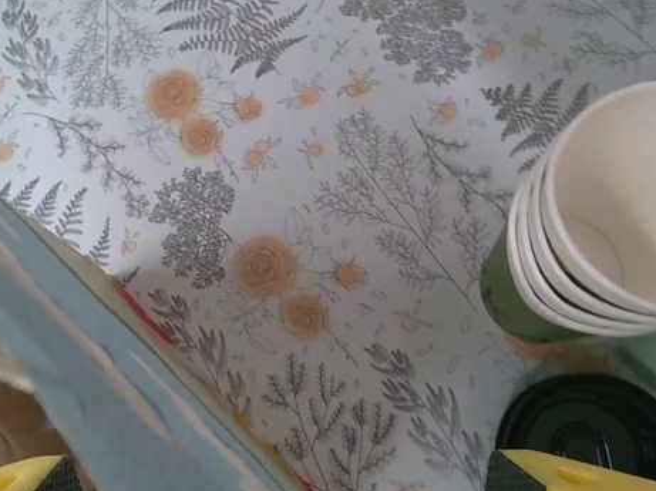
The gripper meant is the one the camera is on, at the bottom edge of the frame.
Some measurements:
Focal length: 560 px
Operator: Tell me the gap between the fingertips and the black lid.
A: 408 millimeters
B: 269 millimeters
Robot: B
